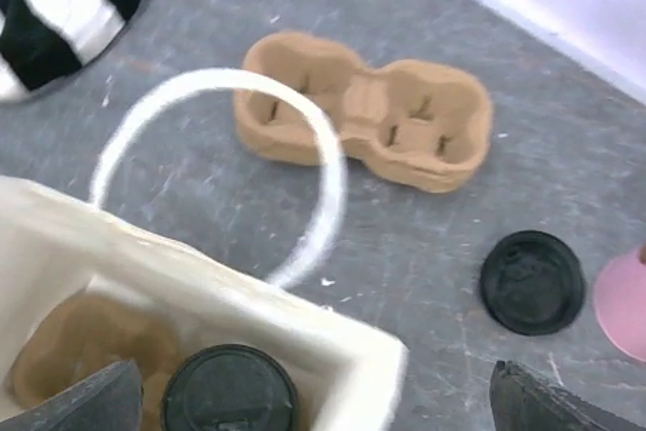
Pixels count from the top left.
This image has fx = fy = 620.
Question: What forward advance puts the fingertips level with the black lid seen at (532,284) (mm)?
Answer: About 278 millimeters.

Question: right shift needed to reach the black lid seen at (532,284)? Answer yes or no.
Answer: Yes.

